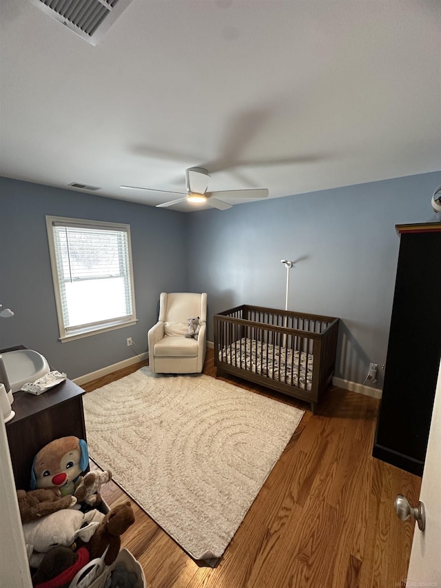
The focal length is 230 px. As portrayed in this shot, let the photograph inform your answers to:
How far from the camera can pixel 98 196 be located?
2918 millimetres

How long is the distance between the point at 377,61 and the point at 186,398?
2802 millimetres

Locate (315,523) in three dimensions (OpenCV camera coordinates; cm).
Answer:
(56, 134, 137)

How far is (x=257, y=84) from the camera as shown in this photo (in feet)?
3.50

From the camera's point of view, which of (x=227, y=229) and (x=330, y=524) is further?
(x=227, y=229)

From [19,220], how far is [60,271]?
24.2 inches

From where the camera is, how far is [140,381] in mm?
2902

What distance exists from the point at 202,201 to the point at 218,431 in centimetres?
209

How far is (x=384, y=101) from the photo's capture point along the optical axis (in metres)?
1.17

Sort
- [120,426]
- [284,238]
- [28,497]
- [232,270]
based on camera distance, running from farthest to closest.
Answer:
[232,270] → [284,238] → [120,426] → [28,497]

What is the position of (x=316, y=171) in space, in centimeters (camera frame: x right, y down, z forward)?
(87, -111, 211)

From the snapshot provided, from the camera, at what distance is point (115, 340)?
323cm

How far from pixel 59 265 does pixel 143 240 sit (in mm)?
1140

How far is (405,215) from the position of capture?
7.40 ft

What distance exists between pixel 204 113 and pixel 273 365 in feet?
7.64

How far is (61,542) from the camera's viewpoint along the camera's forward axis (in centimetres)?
94

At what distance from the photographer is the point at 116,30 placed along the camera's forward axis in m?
0.81

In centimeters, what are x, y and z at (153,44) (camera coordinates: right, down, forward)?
(-25, -93, 87)

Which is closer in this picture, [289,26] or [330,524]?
[289,26]

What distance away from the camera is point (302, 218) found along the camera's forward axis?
9.48 ft

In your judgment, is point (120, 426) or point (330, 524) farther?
point (120, 426)

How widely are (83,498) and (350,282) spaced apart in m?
2.83

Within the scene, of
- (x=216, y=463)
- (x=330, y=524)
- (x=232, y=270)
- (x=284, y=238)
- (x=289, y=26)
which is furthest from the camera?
(x=232, y=270)
